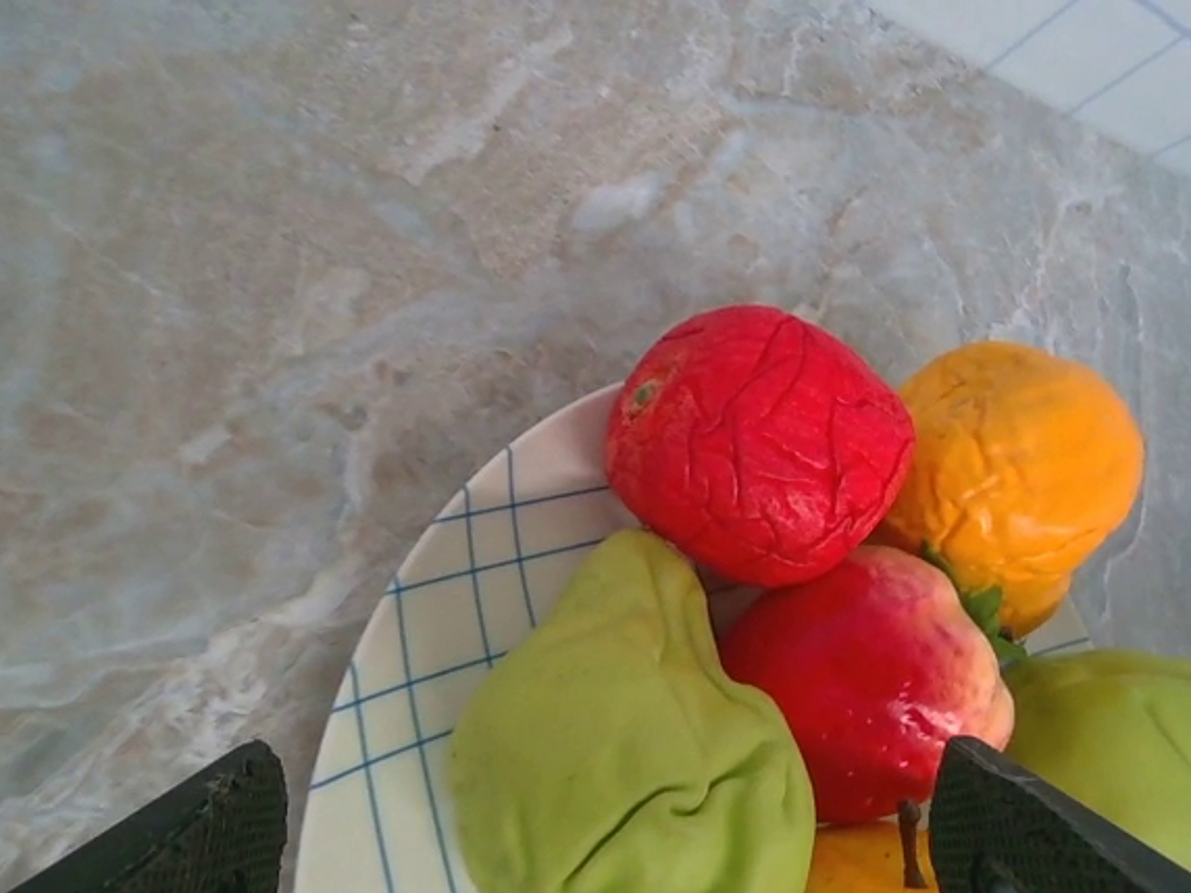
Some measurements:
The fruit at column 761, row 442 is roughly 0.062 metres across.
The estimated depth of the fruit at column 761, row 442 from the camera is 0.161 metres.
Looking at the green pear at column 631, row 792 and the plate at column 382, row 833, the one further back is the plate.
The depth of the bench at column 184, row 313 is 0.171 metres.
